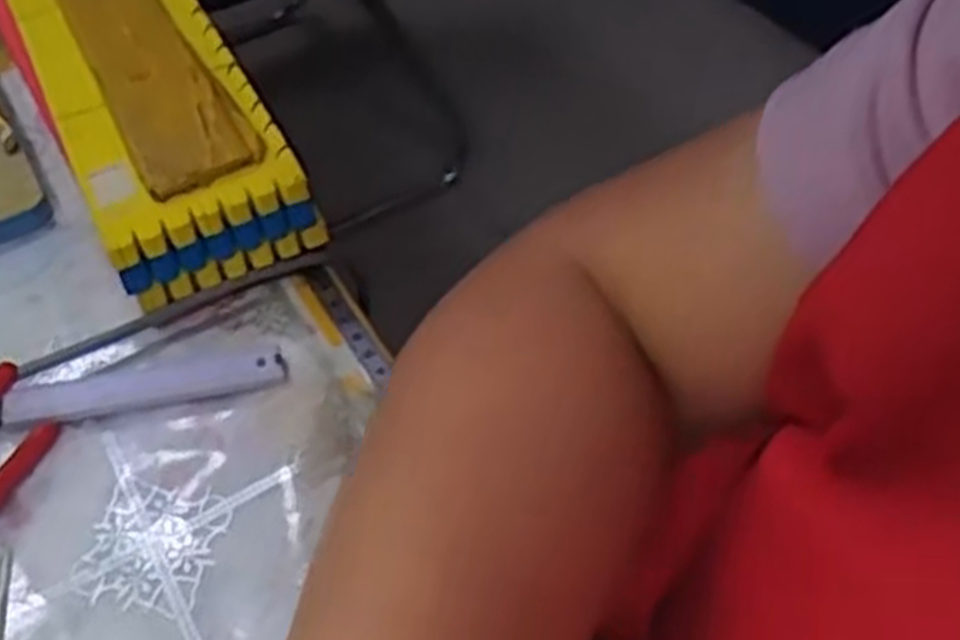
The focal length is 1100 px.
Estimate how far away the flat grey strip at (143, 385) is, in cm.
40.6
